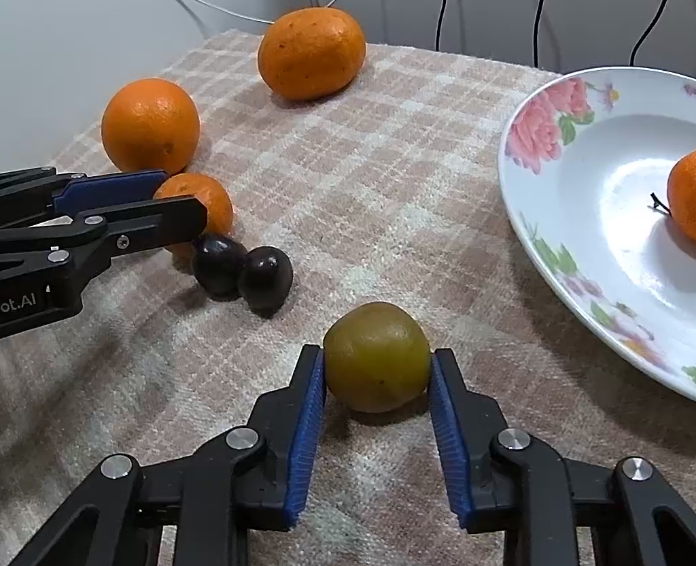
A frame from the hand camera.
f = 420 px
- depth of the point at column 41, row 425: 5.7 in
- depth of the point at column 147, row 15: 13.2 in
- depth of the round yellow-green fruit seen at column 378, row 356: 4.4 in
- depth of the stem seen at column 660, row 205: 5.4 in
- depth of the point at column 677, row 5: 8.9 in
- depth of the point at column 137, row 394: 5.8 in
